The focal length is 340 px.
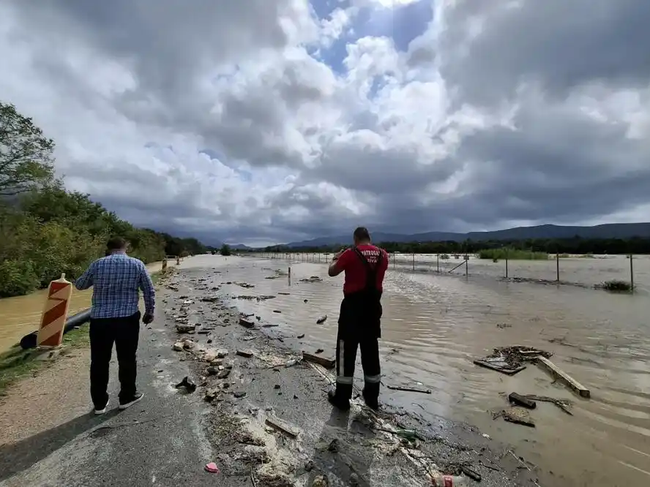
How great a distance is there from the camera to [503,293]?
62.3 feet

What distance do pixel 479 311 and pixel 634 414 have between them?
8.81 metres

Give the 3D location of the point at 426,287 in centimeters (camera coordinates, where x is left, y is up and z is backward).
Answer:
(-671, -292, -2288)

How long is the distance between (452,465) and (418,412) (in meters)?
1.40

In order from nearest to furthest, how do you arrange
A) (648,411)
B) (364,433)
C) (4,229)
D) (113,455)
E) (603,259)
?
1. (113,455)
2. (364,433)
3. (648,411)
4. (4,229)
5. (603,259)

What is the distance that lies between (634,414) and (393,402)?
3.40m

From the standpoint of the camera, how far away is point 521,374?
256 inches

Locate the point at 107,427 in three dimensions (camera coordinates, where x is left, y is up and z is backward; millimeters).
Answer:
(2393, -2035, -3741)

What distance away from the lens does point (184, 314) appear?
1158 cm

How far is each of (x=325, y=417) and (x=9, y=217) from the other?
27964mm

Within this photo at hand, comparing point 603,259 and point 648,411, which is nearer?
point 648,411

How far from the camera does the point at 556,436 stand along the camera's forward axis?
4262 millimetres

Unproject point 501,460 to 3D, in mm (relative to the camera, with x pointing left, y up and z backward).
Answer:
(-1857, -2297, -3657)

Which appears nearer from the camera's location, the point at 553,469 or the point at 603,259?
the point at 553,469

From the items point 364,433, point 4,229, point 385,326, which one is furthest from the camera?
point 4,229

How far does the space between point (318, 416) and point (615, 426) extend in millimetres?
3945

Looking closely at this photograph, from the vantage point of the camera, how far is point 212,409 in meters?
4.25

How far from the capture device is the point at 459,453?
3.68 metres

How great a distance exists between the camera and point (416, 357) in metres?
7.56

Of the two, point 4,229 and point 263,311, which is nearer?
point 263,311

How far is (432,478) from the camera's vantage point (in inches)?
122

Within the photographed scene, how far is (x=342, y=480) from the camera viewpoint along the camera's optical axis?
9.74 feet

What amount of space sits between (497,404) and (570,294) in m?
16.5
